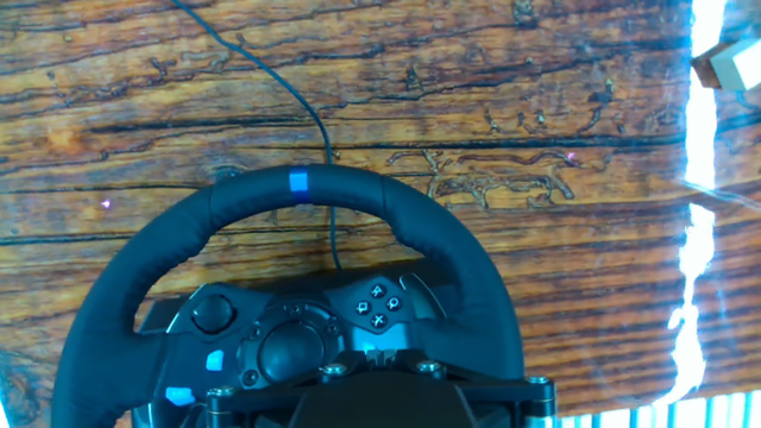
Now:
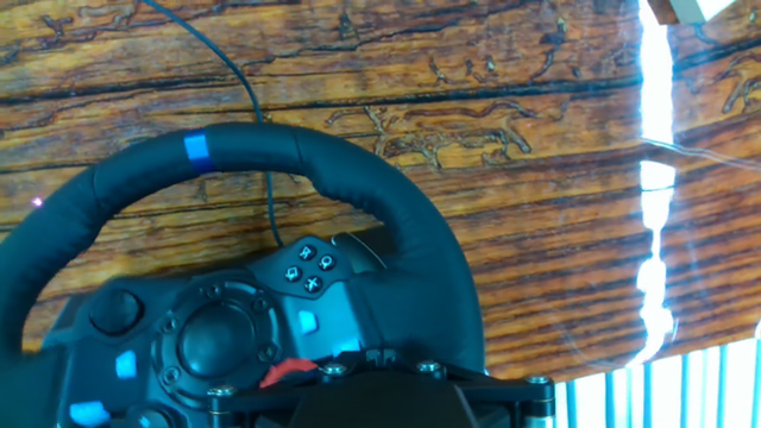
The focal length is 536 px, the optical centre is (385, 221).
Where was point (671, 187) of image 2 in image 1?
[708, 238]
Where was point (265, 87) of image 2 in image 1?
[337, 128]
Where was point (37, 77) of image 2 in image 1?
[141, 110]
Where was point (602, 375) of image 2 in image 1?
[627, 410]
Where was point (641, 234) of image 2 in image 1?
[674, 281]
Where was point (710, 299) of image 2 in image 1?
[737, 347]
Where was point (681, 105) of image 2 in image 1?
[719, 163]
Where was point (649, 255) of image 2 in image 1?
[681, 301]
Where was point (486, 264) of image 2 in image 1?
[525, 298]
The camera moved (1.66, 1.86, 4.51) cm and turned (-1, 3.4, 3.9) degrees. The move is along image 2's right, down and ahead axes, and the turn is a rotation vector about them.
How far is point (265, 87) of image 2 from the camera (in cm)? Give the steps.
Match in image 1: (337, 128)
Lens distortion: small
With the camera's turn undone = (337, 128) rotated by (1, -3.4, -3.9) degrees = (298, 122)
Disparity in y = 122 - 87 = 35 px
Pixels from centre = 122 - 221 = -99 px
Depth = (focal length × move down - pixels from centre × move ahead) / disparity = (536 × 1.86 - (-99) × 4.51) / 35 = (996.96 - (-446.49)) / 35 = 1443.45 / 35 = 41.2 cm
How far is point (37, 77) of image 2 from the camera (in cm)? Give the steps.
Match in image 1: (141, 110)
Lens distortion: small
With the camera's turn undone = (141, 110) rotated by (1, -3.4, -3.9) degrees = (93, 115)
Disparity in x = 93 - 37 = 56 px
Pixels from centre = 93 - 385 = -292 px
Depth = (focal length × move right - pixels from centre × move ahead) / disparity = (536 × 1.66 - (-292) × 4.51) / 56 = (889.76 - (-1316.92)) / 56 = 2206.68 / 56 = 39.4 cm
